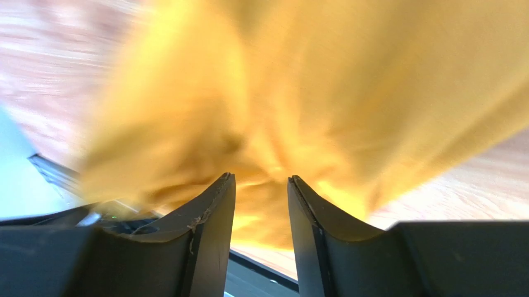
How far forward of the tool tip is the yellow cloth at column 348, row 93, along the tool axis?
0.032 m

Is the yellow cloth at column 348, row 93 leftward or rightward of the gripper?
right

